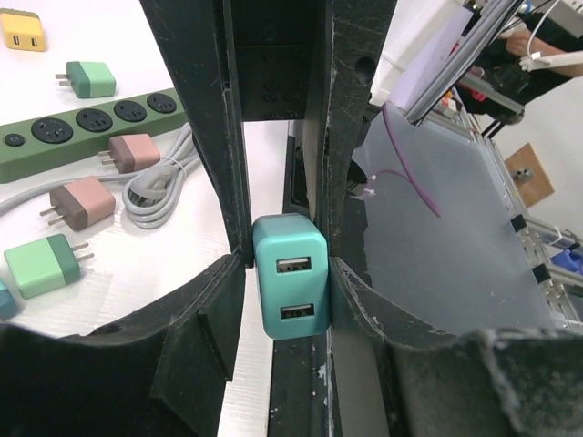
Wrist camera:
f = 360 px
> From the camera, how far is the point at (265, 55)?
Approx. 14.2 centimetres
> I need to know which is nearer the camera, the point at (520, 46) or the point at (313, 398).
The point at (313, 398)
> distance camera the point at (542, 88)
Approx. 126.7 centimetres
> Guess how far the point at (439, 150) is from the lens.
Approx. 77.8 centimetres
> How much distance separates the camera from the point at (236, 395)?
Approx. 32.8 centimetres
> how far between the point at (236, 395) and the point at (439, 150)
Approx. 66.4 centimetres
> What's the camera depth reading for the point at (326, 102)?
Approx. 12.4 centimetres
